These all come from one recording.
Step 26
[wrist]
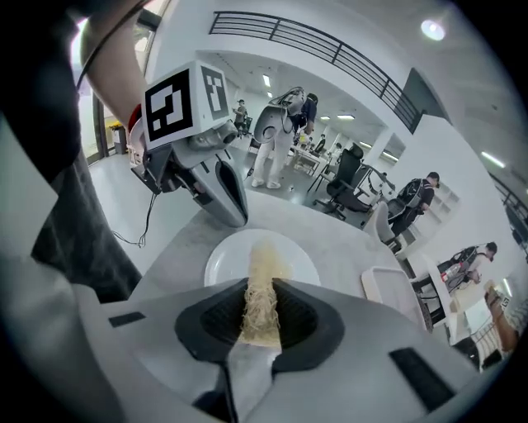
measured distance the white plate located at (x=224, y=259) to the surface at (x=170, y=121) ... 16 cm
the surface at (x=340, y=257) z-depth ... 23 cm
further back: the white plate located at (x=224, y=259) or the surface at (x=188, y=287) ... the white plate located at (x=224, y=259)
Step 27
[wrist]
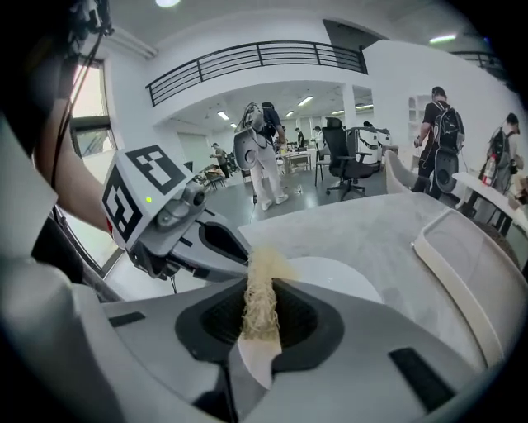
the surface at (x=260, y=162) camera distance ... 144 cm
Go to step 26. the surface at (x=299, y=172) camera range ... 322 cm
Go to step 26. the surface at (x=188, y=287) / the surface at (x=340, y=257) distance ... 27 cm
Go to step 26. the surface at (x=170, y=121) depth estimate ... 7 cm
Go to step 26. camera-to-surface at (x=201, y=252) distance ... 15 cm
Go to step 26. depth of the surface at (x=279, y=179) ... 234 cm
